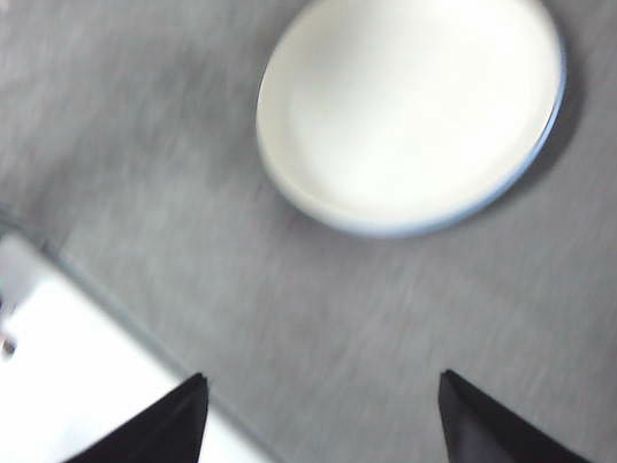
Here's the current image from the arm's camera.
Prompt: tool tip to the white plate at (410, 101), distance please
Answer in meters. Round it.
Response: about 0.30 m

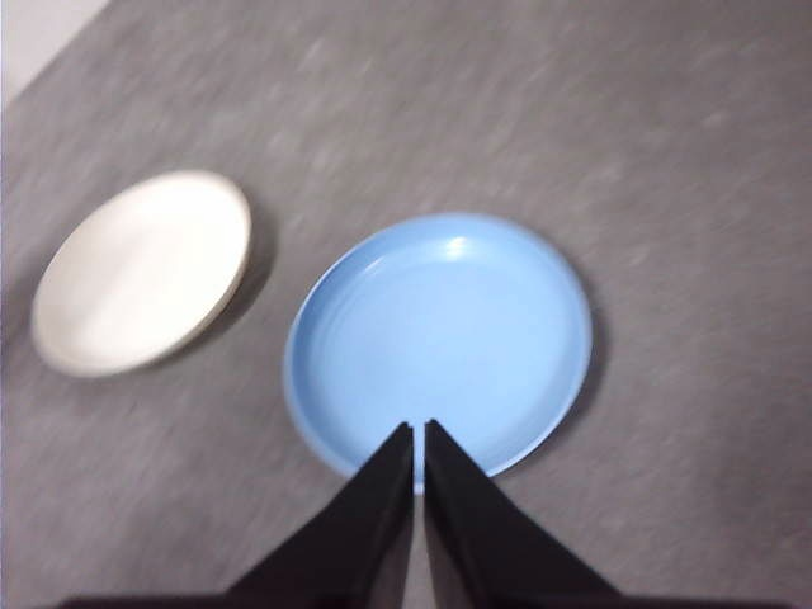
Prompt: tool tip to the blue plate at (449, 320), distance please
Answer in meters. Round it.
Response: about 0.27 m

